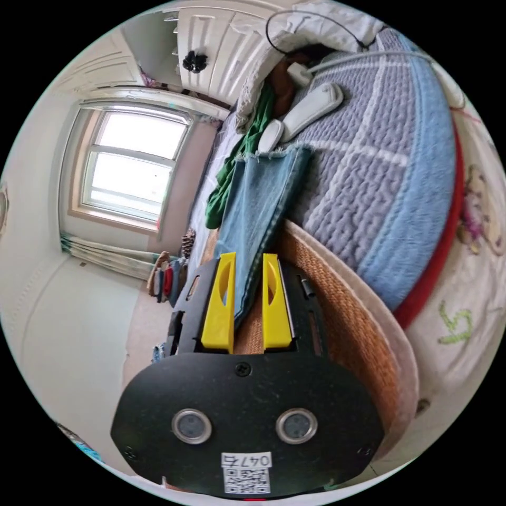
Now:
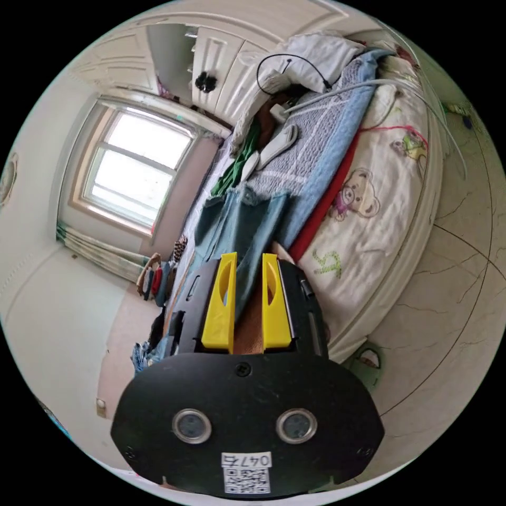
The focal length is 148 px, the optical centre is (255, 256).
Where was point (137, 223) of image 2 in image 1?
[141, 220]
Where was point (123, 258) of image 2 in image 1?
[131, 258]
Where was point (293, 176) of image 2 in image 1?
[371, 149]
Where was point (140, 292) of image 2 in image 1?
[152, 294]
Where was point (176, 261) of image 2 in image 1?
[186, 257]
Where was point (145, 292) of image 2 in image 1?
[157, 295]
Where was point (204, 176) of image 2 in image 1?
[206, 163]
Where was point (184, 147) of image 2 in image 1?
[180, 135]
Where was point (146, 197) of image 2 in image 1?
[148, 192]
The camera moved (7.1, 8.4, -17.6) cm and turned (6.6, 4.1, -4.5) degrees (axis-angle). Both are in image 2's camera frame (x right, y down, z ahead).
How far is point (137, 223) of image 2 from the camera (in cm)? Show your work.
Same point in image 1: (141, 220)
Lens distortion: too large to triangulate
Estimated depth: about 296.5 cm
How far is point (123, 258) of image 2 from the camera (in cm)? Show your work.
Same point in image 1: (131, 258)
Lens distortion: too large to triangulate
Estimated depth: about 263.3 cm
